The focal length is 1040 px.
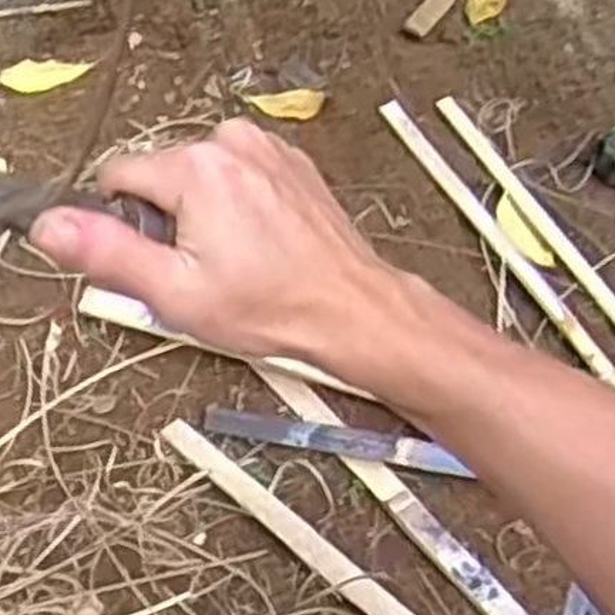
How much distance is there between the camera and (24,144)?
1.111m

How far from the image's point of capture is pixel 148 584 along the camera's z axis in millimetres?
828

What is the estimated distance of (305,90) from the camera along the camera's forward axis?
3.915 ft

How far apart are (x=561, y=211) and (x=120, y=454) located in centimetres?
52.7

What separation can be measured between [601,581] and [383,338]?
12.2cm

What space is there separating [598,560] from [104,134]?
87.3 centimetres

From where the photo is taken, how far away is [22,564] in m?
0.832

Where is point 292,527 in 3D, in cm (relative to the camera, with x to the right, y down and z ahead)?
(-1.3, 19.0, 88.1)

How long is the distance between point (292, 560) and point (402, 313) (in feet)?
1.687

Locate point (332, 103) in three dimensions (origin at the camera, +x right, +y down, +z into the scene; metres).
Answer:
(0.024, -0.221, 1.193)

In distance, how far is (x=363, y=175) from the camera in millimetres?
1141

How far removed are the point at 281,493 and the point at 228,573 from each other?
0.297 ft

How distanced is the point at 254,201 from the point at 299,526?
531mm

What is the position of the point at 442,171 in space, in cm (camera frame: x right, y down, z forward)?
(13.7, -13.7, 112.7)

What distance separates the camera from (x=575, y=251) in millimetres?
1093

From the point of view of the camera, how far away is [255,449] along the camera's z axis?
3.039 ft

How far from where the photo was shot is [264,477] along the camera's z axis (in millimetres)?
914

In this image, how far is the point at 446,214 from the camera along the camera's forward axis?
1104mm
